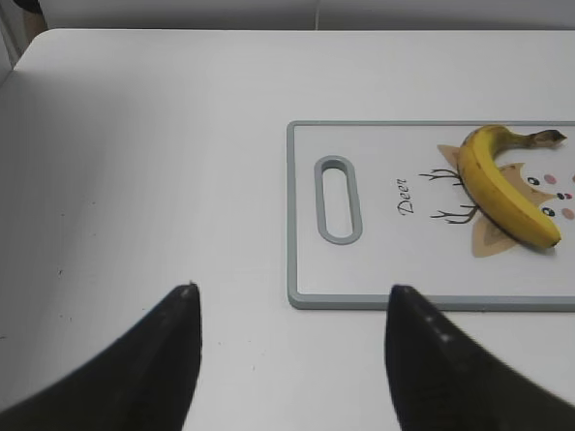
1. From the viewpoint of this shot, is the spot at pixel (469, 287) under 0.9 meters away? Yes or no?
Yes
2. Can you tell how far the spot at pixel (388, 242) is from the camera? I need it in meters. Round it. Number only.
0.43
3. What depth does the camera see the spot at pixel (59, 200) at? I need it in meters. Round it. Number only.
0.47
4. Range to the spot at pixel (53, 189)? I need it in meters. Round it. Number only.
0.48
5. The spot at pixel (388, 242) from the spot at pixel (256, 186), distance? I need it in meters. Round it. Number only.
0.14
6. Check whether the spot at pixel (256, 186) lies at a greater depth than the spot at pixel (522, 14). Yes or no?
No
7. What's the range from the camera to the spot at pixel (140, 426)? I need it in meters. Round it. Number only.
0.08
